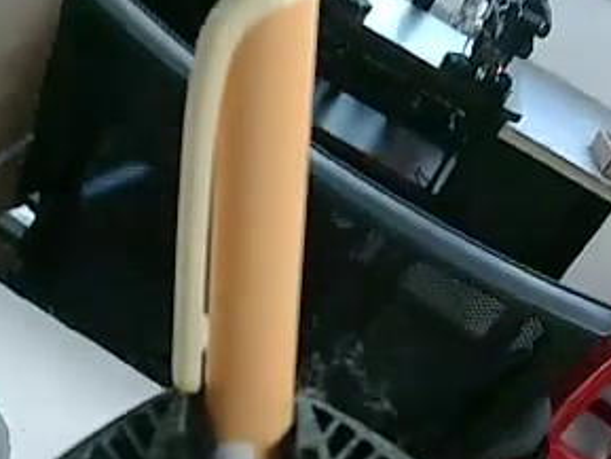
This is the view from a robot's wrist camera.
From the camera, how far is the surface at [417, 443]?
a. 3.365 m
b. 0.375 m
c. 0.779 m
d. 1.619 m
c. 0.779 m
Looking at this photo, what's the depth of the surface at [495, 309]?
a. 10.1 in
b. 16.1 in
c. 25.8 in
c. 25.8 in
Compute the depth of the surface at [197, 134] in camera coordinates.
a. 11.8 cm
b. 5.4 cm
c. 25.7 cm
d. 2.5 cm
a. 11.8 cm
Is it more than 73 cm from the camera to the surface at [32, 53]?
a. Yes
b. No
a. Yes
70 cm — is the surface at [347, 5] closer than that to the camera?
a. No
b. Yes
a. No
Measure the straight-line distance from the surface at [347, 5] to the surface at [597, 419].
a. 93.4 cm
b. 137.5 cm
b. 137.5 cm
